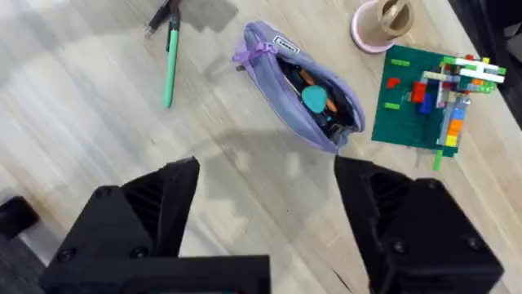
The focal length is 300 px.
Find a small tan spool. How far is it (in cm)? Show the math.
Location: (383, 17)
Opposite edges: (351, 26), (411, 26)
Span in the image = 411 - 351 = 60 px
True span ~ 8.5 cm
Depth = focal length * true span / span in the image = 300 * 8.5 / 60 = 42.5 cm
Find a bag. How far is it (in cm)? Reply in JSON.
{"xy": [274, 60], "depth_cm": 37.0}
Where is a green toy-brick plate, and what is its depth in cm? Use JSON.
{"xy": [406, 127], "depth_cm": 50.2}
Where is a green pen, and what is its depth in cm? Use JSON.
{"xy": [174, 20], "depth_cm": 43.8}
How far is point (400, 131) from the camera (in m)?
0.501
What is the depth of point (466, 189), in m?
0.529
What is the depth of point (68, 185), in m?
0.444
